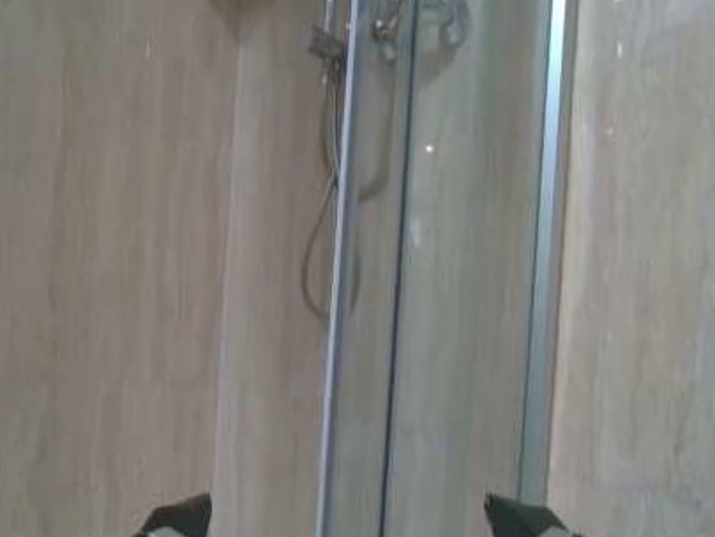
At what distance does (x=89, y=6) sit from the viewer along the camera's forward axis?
3.883ft

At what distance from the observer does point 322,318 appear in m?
1.21

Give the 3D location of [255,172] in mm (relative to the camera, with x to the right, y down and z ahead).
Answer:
(-246, -173, 1389)

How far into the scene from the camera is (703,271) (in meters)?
0.78

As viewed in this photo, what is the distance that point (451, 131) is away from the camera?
3.447ft

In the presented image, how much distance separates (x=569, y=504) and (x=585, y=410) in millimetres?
108

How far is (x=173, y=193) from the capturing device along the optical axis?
52.68 inches

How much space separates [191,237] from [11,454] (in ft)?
1.73

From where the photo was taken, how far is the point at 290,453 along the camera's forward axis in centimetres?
123.7

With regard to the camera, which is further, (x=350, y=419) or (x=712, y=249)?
(x=350, y=419)

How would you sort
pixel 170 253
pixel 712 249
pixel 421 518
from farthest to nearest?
pixel 170 253
pixel 421 518
pixel 712 249

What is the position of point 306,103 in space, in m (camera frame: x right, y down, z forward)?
(-0.114, -0.273, 1.294)

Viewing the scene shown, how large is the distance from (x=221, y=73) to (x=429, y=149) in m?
0.61

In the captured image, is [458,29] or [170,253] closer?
[458,29]

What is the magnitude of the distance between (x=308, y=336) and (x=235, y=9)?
662 millimetres

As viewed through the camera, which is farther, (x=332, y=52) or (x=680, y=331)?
(x=332, y=52)

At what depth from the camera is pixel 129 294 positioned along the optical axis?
126.2 centimetres

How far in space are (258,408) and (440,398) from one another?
1.595ft

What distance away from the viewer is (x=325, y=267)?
1.21 meters

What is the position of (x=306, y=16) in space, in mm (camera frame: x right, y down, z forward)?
(-116, -422, 1321)

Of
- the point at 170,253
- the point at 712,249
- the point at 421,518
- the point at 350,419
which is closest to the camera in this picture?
the point at 712,249

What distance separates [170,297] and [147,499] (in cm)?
35.8

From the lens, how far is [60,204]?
3.762 ft
